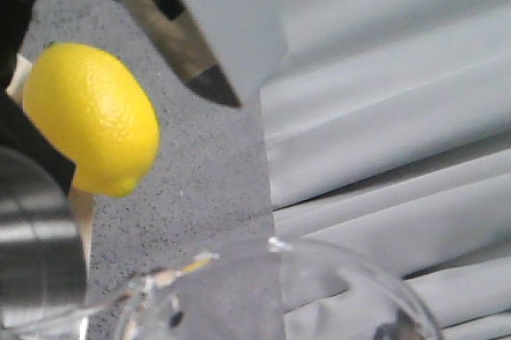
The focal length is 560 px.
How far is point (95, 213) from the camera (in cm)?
38.6
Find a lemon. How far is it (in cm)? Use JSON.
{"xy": [84, 101], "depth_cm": 28.9}
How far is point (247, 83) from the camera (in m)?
0.12
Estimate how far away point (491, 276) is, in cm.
55.1
